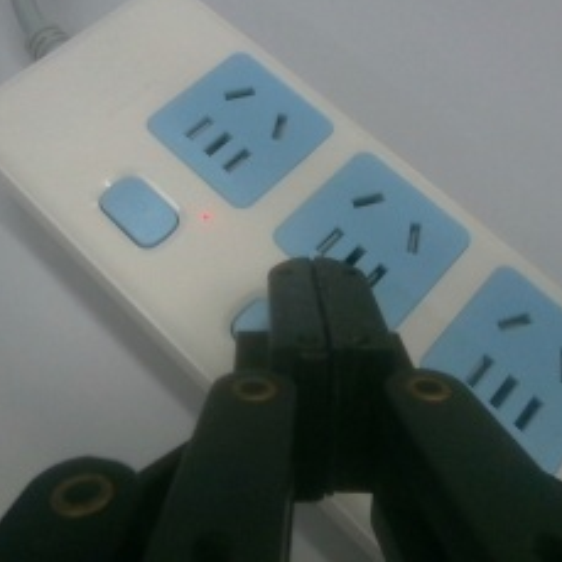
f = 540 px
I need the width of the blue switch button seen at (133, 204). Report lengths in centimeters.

about 1.1 cm

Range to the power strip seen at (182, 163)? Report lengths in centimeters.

about 12.6 cm

